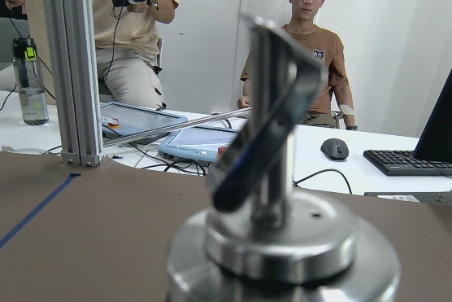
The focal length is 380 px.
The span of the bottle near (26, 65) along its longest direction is 9 inches.
